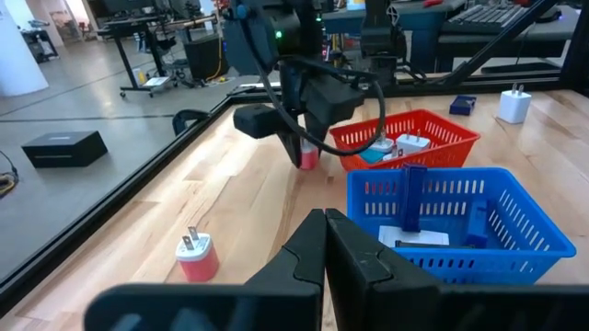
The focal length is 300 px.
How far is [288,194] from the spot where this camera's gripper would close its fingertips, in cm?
28.0

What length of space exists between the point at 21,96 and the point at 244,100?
5439mm

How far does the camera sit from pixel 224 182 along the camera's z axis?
0.43 meters

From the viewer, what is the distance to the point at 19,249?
5.284 feet

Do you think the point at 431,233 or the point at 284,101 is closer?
the point at 431,233

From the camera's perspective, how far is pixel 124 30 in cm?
331.6

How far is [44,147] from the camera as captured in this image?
7.872ft

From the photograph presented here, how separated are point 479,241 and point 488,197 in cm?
7.1

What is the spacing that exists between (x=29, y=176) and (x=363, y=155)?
2954 mm

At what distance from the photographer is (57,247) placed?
322mm

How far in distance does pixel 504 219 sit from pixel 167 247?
34.1 centimetres

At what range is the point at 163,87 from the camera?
3.96 metres

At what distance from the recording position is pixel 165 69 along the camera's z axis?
4.00 meters

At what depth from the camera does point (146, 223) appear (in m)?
0.37

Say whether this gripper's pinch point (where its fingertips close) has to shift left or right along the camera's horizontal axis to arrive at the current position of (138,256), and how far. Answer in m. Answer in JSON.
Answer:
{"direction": "left", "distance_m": 0.182}

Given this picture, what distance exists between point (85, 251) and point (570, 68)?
2.793 ft

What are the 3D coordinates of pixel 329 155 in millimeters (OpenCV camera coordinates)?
(49, -19, 462)

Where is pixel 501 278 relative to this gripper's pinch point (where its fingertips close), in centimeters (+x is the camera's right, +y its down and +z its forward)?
(14.2, 6.3, 11.0)

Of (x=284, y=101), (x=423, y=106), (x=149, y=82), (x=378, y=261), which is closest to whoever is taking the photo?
(x=378, y=261)

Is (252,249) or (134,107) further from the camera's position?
(134,107)

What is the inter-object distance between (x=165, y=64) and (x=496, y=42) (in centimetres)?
424.4

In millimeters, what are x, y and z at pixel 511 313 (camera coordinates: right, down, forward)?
(26, 18, 36)

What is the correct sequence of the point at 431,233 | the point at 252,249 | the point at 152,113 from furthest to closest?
the point at 152,113 > the point at 252,249 > the point at 431,233

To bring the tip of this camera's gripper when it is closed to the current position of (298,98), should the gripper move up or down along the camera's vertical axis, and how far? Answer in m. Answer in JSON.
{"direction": "up", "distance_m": 0.104}

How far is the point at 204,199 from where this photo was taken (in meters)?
0.40

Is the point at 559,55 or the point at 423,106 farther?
the point at 559,55

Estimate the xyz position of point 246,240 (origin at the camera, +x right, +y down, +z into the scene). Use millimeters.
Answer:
(-55, 79, 324)
